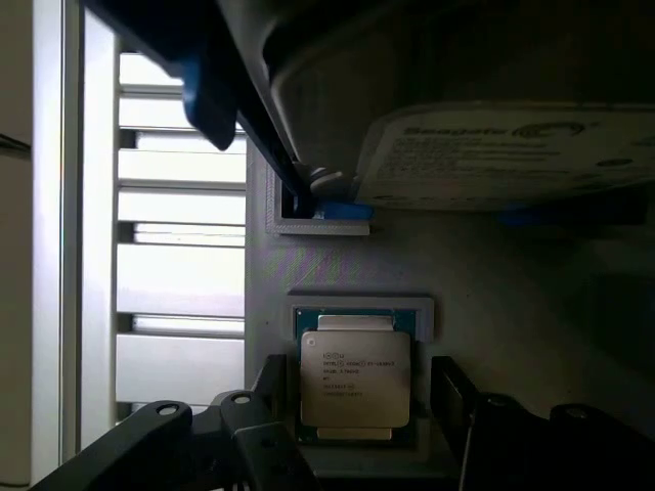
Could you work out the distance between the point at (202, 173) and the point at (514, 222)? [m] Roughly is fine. 0.13
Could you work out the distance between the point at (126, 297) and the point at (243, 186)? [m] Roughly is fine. 0.07
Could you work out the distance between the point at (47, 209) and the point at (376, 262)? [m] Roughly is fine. 0.14
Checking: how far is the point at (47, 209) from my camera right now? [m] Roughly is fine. 0.17
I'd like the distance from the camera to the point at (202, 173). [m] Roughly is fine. 0.17
